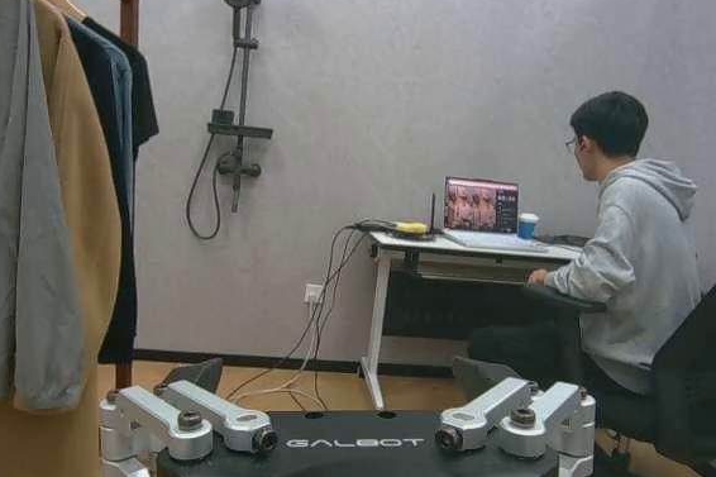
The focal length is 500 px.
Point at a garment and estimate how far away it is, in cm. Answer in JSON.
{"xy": [635, 266], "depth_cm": 130.9}
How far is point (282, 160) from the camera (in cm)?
224.5
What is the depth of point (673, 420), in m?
1.184
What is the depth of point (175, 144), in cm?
219.6
